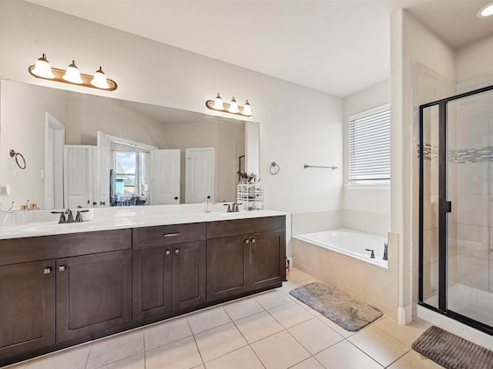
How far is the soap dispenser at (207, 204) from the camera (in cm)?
257.0
